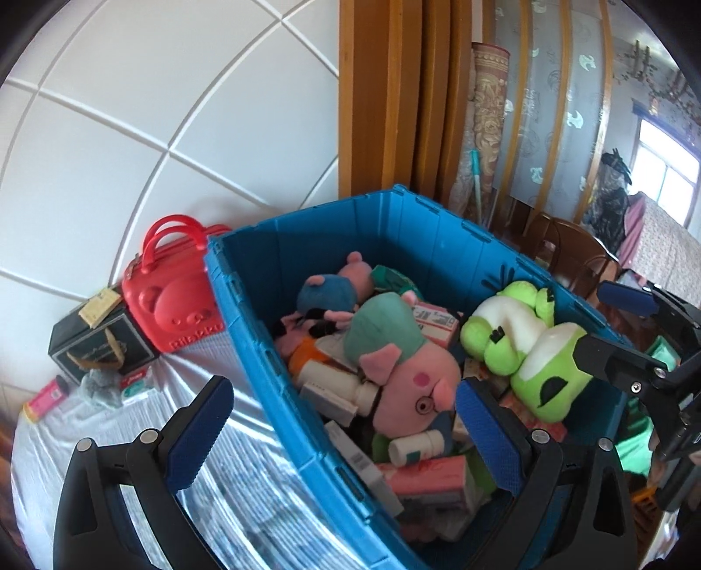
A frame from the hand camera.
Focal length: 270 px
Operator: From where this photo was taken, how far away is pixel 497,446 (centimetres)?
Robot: 7.1 centimetres
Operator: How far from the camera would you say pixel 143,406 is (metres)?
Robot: 0.460 metres
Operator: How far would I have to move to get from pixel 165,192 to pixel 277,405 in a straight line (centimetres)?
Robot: 57.2 centimetres
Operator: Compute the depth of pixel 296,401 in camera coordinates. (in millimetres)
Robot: 199 millimetres
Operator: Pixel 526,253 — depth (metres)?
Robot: 0.946 metres
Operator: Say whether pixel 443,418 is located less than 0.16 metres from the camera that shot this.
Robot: no
